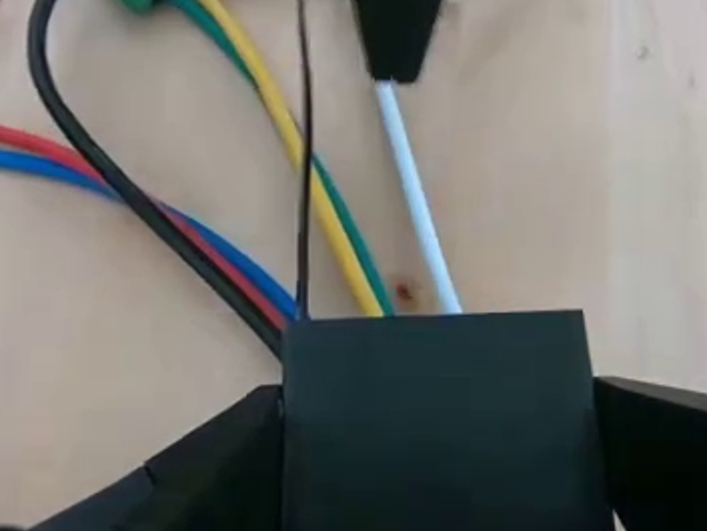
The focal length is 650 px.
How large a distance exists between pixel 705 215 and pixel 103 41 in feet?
0.596

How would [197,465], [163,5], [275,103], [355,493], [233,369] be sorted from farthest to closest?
[163,5] > [275,103] > [233,369] > [355,493] > [197,465]

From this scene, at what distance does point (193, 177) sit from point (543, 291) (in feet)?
0.324

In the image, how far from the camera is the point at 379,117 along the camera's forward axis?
0.616 ft

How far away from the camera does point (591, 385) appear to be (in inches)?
3.96

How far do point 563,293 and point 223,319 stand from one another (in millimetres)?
86

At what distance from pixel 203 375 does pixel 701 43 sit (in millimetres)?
173

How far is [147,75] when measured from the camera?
7.79 inches

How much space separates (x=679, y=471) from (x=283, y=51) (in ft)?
0.532

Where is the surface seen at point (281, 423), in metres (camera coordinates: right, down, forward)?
(-0.011, 0.024, 0.100)

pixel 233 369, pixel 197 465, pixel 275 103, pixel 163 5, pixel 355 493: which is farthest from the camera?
pixel 163 5

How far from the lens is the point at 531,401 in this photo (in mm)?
100

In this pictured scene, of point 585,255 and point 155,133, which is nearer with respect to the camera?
point 585,255

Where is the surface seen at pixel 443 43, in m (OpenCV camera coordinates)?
(0.027, -0.067, 0.198)

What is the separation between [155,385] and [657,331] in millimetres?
123

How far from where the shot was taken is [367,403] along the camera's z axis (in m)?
0.102

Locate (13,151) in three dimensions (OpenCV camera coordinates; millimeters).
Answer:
(-95, -32, 188)

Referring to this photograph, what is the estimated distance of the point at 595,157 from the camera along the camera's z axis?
179 millimetres

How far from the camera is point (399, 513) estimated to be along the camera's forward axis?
95mm

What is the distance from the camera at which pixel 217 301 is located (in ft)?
0.546

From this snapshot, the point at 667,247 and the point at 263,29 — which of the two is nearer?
the point at 667,247

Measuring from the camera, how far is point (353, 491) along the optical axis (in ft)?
0.318

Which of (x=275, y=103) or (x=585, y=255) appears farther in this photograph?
(x=275, y=103)
